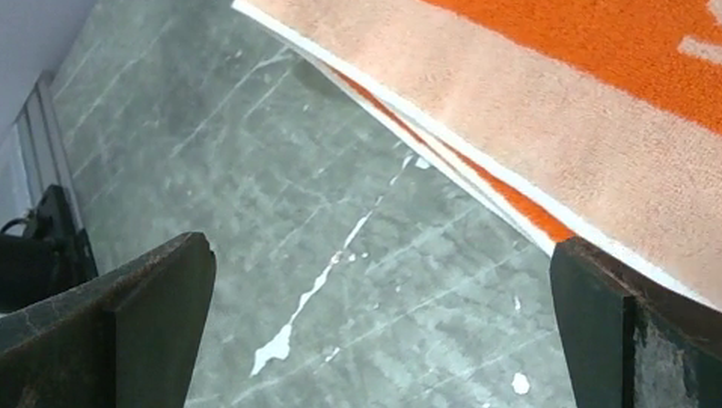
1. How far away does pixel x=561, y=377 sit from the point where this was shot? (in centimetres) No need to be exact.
24
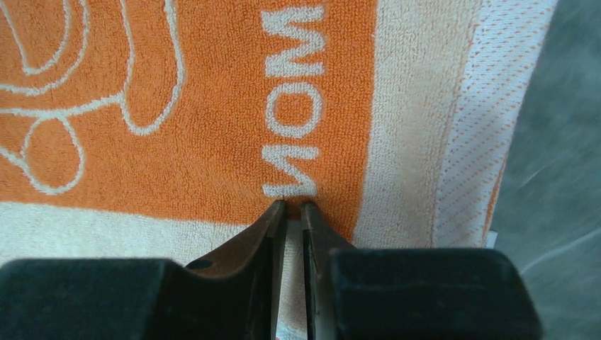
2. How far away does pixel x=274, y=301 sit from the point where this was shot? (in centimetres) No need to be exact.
10
